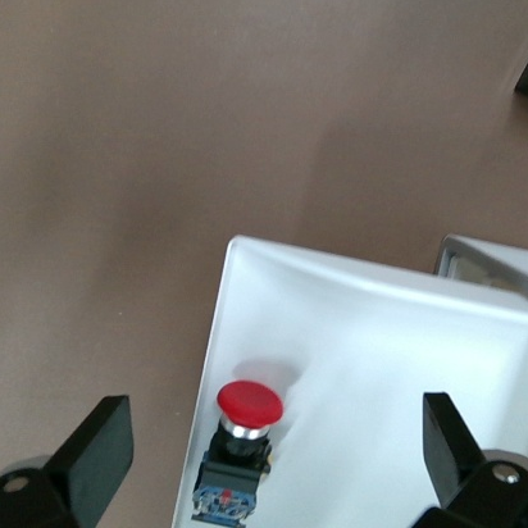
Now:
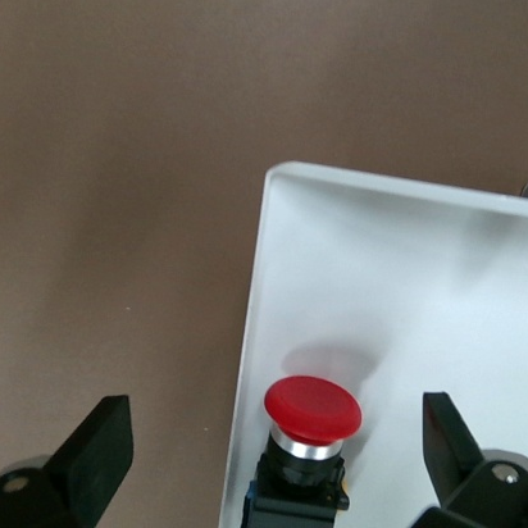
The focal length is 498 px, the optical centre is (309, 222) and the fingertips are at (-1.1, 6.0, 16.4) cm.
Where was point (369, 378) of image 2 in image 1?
[294, 385]
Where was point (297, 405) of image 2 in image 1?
[240, 401]
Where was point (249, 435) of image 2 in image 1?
[206, 420]
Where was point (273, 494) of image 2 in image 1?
[219, 460]
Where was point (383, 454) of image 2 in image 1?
[302, 438]
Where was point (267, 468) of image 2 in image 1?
[216, 442]
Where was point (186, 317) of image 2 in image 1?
[166, 324]
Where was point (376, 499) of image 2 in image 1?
[293, 469]
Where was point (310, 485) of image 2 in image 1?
[244, 455]
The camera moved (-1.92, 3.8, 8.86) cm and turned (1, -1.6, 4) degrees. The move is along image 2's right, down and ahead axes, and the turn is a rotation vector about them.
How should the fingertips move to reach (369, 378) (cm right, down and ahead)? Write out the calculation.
Match in image 1: (294, 385)
Lens distortion: small
Corrected for the turn = (294, 385) rotated by (-1, 1.6, -4) degrees = (320, 395)
Shift in x = 320 - 369 = -49 px
Pixels from centre = 320 - 309 = 11 px
Depth = (focal length · move right - pixels from centre · move ahead) / shift = (498 · (-1.92) - 11 · 8.86) / (-49) = (-956.16 - 97.46) / (-49) = -1053.62 / (-49) = 21.5 cm
Right of the camera = (x - centre x) · depth / focal length = (369 - 309) · 21.5 / 498 = 2.6 cm
Down from the camera = (y - centre y) · depth / focal length = (378 - 222) · 21.5 / 498 = 6.7 cm
From the fingertips = (right, down, depth) - fingertips = (2.6, 6.7, 21.5) - (-1.1, 6.0, 16.4) = (3.7, 0.7, 5.1) cm
Is that point where the fingertips would close? no
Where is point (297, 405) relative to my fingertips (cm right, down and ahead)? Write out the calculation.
Match in image 1: (240, 401)
Lens distortion: small
Corrected for the turn = (240, 401) rotated by (-1, 1.6, -4) degrees = (267, 414)
Shift in x = 267 - 297 = -30 px
Pixels from centre = 267 - 309 = -42 px
Depth = (focal length · move right - pixels from centre · move ahead) / shift = (498 · (-1.92) - (-42) · 8.86) / (-30) = (-956.16 - (-372.12)) / (-30) = -584.04 / (-30) = 19.5 cm
Right of the camera = (x - centre x) · depth / focal length = (297 - 309) · 19.5 / 498 = -0.5 cm
Down from the camera = (y - centre y) · depth / focal length = (405 - 222) · 19.5 / 498 = 7.2 cm
From the fingertips = (right, down, depth) - fingertips = (-0.5, 7.2, 19.5) - (-1.1, 6.0, 16.4) = (0.6, 1.2, 3.1) cm
Is that point where the fingertips would close? no
